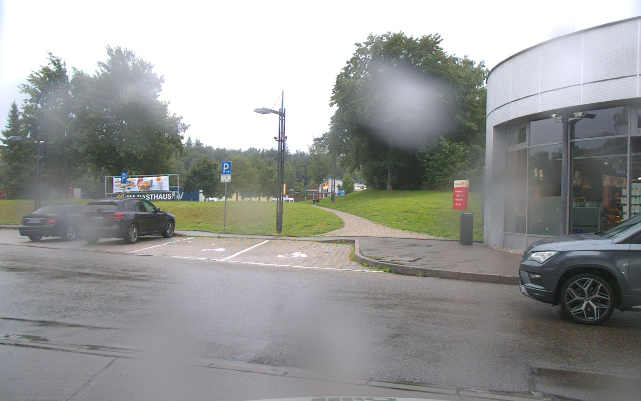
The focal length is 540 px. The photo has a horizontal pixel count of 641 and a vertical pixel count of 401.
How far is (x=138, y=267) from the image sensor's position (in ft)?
41.3

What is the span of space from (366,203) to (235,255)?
22.5 metres

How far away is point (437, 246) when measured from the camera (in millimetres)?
16270

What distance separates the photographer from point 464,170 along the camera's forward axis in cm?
4085

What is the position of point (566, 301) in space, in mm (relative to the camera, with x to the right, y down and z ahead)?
(3229, 1331, 7226)

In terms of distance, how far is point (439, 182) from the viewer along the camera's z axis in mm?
42124

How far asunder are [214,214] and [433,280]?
2093 cm

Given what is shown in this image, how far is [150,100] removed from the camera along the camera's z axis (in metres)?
50.9

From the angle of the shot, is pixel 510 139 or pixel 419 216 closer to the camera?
pixel 510 139

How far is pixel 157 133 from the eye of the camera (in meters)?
54.9

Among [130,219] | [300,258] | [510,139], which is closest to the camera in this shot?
[300,258]

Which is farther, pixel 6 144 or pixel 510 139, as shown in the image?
pixel 6 144

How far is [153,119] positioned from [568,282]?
4849 cm

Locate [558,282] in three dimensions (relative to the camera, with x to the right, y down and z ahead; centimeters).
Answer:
(312, 109, 723)

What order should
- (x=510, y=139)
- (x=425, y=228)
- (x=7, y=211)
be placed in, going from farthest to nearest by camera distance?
(x=7, y=211) → (x=425, y=228) → (x=510, y=139)

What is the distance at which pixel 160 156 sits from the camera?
195 ft

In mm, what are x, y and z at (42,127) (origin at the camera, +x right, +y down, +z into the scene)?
(-27465, -6468, 52283)

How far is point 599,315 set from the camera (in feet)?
22.8

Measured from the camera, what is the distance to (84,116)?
52653 millimetres

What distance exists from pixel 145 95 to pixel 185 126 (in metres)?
4.82

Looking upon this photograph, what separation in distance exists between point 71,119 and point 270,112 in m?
41.7

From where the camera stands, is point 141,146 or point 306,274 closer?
point 306,274

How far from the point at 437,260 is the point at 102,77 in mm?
55183
